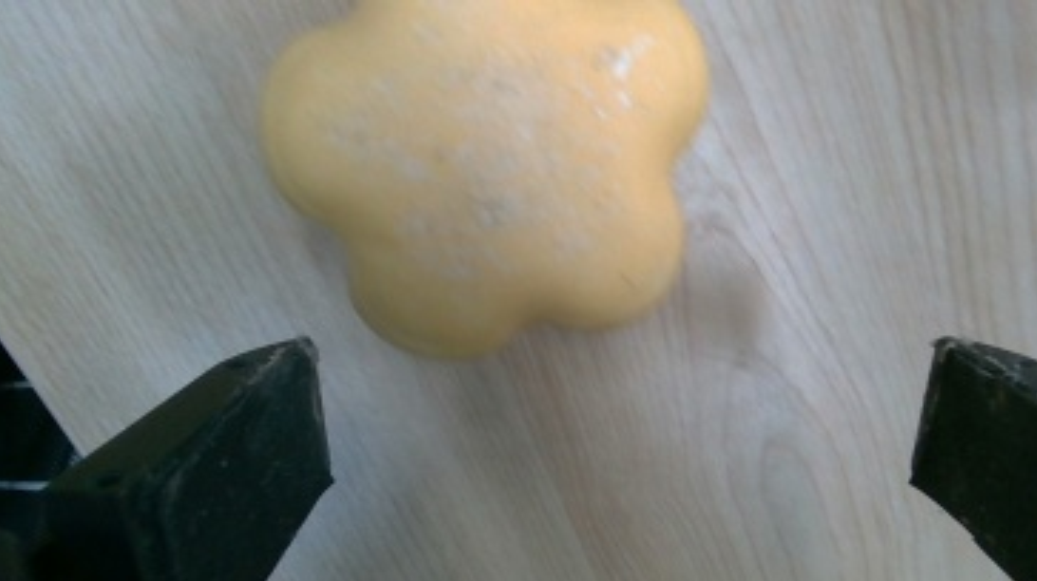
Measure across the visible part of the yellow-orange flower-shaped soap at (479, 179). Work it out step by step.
True span ≈ 5.9 cm
Endpoints: (274, 179), (670, 179)
Apparent span = 670 − 274 = 396 px
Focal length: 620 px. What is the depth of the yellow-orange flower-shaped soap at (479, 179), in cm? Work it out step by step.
Depth = focal length × true span / apparent span = 620 × 5.9 / 396 = 9.2 cm
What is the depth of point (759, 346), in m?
0.13
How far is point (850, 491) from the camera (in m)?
0.14
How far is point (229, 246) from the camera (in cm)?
11.2
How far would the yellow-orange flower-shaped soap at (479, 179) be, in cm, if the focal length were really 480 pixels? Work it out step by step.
Depth = focal length × true span / apparent span = 480 × 5.9 / 396 = 7.2 cm
